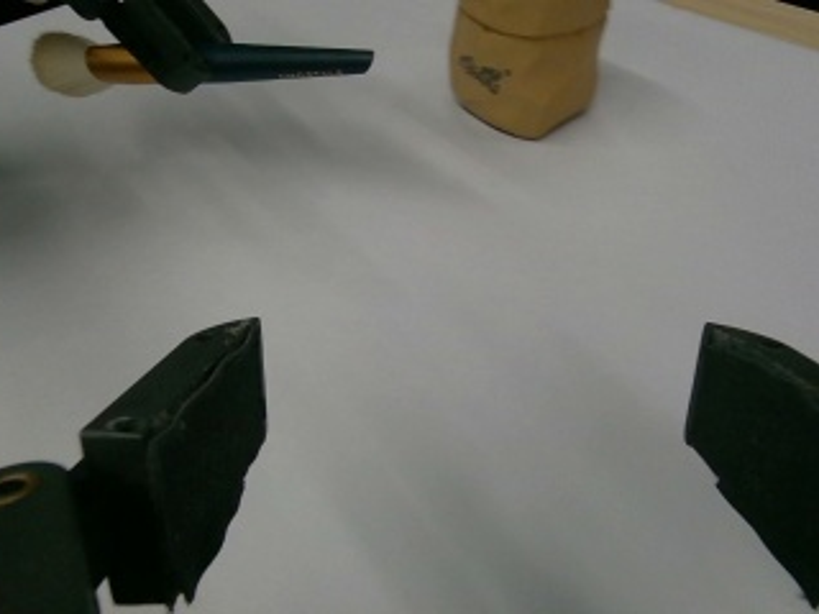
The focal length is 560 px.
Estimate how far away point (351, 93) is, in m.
0.36
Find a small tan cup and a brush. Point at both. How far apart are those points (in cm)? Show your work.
Small tan cup: pixel (525, 42), depth ~ 26.8 cm
Brush: pixel (80, 67), depth ~ 26.1 cm
Offset across the image ~ 21.2 cm
Depth offset = 26.8 - 26.1 = 0.7 cm
Distance = sqrt(offset across the image**2 + depth offset**2) = sqrt(21.2**2 + 0.7**2) = 21.2 cm
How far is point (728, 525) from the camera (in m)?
0.17
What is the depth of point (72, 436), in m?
0.22
